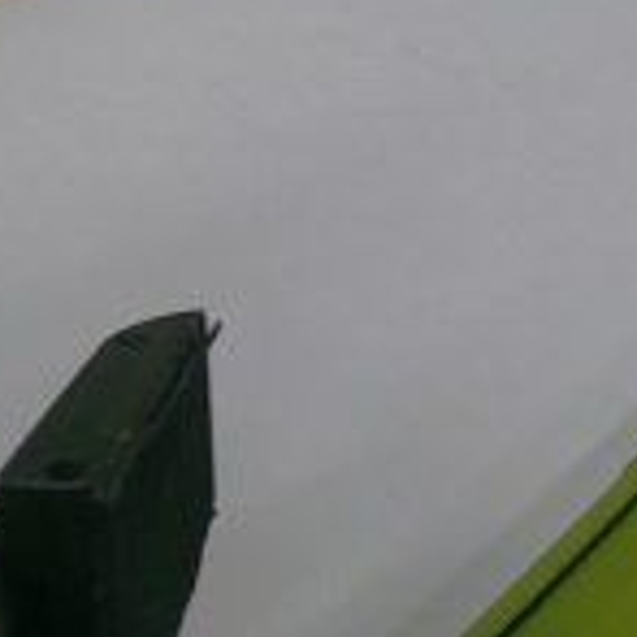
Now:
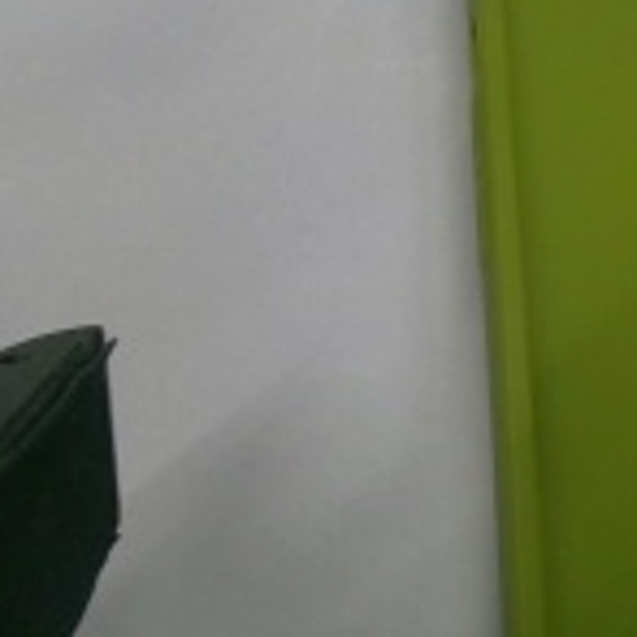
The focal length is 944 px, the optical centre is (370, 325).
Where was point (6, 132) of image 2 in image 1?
[421, 599]
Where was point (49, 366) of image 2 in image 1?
on the gripper
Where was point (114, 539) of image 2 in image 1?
on the gripper
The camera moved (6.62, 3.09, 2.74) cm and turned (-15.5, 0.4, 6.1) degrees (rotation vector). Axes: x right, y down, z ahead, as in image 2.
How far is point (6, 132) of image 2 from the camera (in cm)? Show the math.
In image 1: (421, 599)
Lens distortion: small
Without the rotation = (421, 599) rotated by (15.5, -0.4, -6.1) degrees = (427, 330)
Parallax in x = 427 − 6 = 421 px
Pixels from centre = 427 − 370 = 57 px
Depth = (focal length × move right − pixels from centre × move ahead) / parallax = (944 × 6.62 − 57 × 2.74) / 421 = (6249.28 − 156.18) / 421 = 6093.1 / 421 = 14.5 cm
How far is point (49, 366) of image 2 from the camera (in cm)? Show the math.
In image 1: it moves with the camera, so can't triangulate
Estimated depth ≈ 8.7 cm
